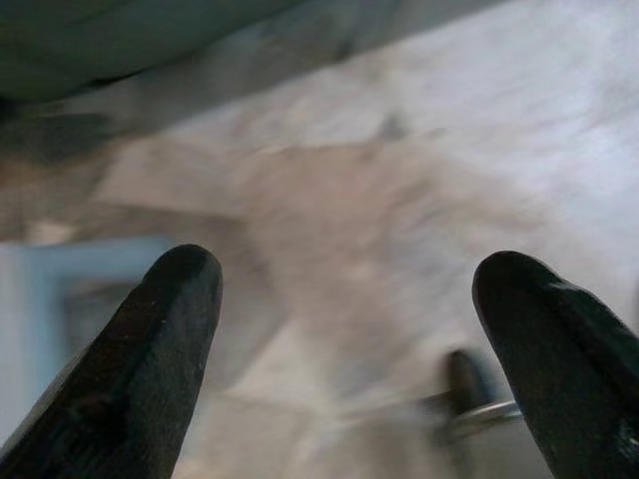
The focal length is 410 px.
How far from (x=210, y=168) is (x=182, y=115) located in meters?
0.126

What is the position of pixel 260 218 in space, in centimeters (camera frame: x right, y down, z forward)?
(-12.1, -4.1, 77.2)

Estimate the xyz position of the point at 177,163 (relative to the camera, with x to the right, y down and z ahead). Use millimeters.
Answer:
(-292, -152, 808)

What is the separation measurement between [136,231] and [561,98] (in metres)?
0.787

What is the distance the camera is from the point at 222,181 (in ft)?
2.604

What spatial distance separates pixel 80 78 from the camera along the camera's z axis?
743 mm

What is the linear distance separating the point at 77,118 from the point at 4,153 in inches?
7.67

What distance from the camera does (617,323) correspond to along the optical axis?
0.065 metres

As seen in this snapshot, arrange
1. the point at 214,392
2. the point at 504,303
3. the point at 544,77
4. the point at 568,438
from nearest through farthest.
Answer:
the point at 568,438
the point at 504,303
the point at 544,77
the point at 214,392

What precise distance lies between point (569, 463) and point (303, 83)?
0.795 m

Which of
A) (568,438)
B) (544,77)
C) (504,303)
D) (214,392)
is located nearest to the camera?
(568,438)

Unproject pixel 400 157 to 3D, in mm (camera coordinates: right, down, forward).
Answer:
(126, -134, 662)

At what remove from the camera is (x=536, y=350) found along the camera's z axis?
7.7cm

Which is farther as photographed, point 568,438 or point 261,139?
point 261,139

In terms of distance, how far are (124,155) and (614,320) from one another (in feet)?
2.963

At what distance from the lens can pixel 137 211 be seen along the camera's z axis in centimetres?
81.3

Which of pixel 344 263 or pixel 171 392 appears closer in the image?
pixel 171 392

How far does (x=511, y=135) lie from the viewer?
2.036 ft

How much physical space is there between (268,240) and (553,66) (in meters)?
0.546

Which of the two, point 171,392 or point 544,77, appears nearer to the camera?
point 171,392

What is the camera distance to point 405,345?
0.633m

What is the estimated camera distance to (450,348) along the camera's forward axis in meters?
0.617

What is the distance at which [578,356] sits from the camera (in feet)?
0.213
